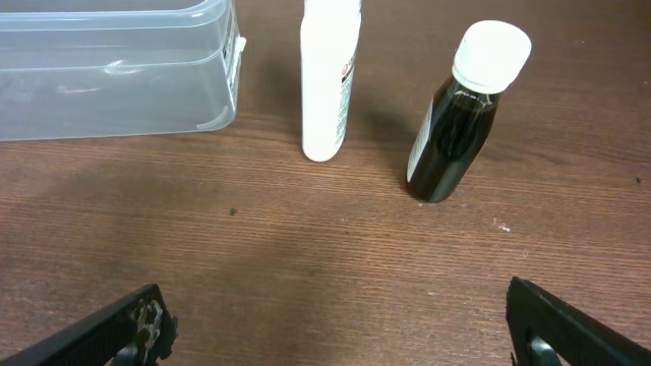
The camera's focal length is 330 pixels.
### need width of the white cap near (493, 51)
Answer in a sentence.
The white cap near (493, 51) is roughly 30 mm across.

### Distance of the white bottle near (340, 40) from the lens? Answer in a sentence.
Seen from the camera, the white bottle near (340, 40) lies at a depth of 169 mm.

